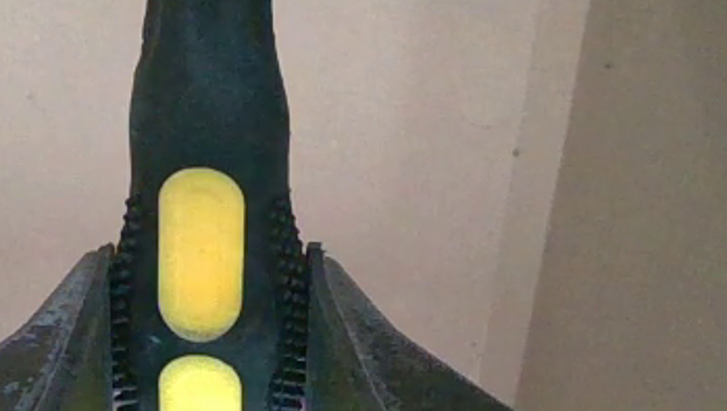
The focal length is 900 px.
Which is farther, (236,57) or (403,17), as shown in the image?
(403,17)

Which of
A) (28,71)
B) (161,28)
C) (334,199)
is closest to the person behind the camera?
(161,28)

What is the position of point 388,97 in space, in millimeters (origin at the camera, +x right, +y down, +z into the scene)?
(6, -28, 238)

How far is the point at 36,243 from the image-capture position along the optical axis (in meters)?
0.242

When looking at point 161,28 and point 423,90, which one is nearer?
point 161,28

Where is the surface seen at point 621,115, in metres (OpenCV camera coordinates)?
(0.056, -0.020, 0.210)

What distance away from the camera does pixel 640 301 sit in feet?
0.653

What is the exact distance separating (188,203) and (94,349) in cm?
2.4

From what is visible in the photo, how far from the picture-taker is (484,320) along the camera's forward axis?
265mm

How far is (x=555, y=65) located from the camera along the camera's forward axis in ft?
0.782

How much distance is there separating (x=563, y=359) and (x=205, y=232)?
0.142 meters

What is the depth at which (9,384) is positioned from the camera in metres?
0.083

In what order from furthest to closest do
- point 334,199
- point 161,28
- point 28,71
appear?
point 334,199 → point 28,71 → point 161,28

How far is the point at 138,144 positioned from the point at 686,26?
11.4 centimetres

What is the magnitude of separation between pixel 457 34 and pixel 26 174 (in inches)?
4.73

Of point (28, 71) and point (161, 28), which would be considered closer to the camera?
point (161, 28)

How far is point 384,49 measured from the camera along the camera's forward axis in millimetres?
233

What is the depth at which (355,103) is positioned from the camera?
237 millimetres

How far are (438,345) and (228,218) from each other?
156 millimetres

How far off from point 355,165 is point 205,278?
128 millimetres

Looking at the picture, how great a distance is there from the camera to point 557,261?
0.244 m

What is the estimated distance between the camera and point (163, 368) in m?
0.092

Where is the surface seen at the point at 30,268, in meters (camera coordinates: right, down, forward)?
(-0.094, 0.018, 0.245)
